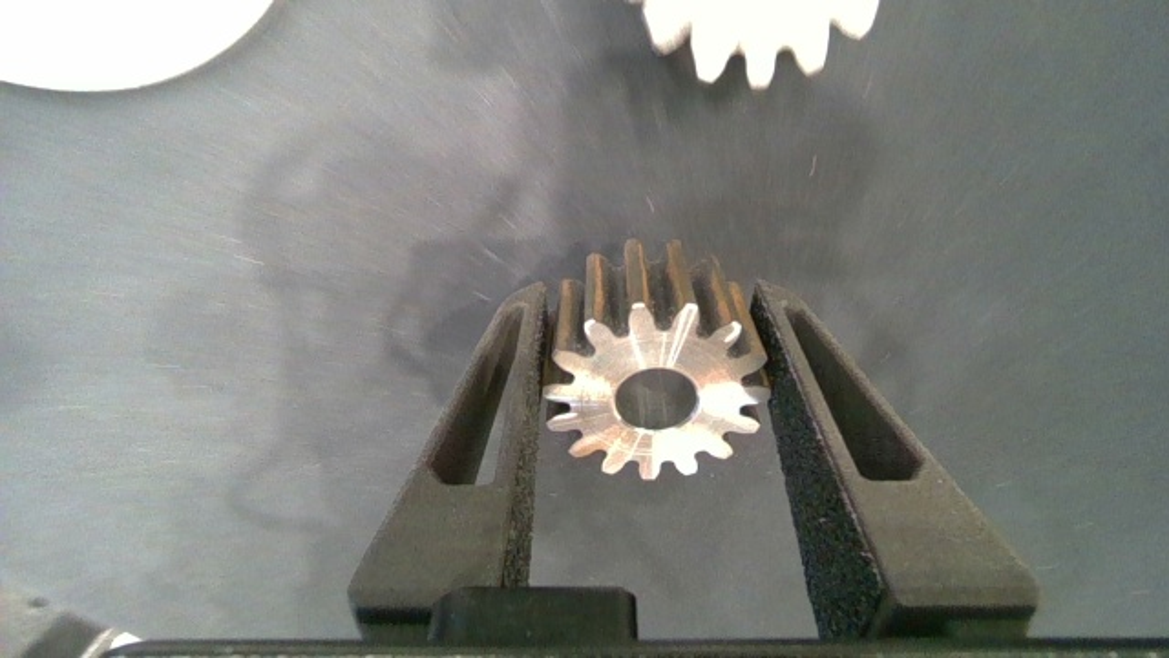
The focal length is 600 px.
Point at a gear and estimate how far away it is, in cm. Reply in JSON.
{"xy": [660, 348], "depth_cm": 10.0}
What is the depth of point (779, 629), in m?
0.227
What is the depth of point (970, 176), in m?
0.143
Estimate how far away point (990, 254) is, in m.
0.153
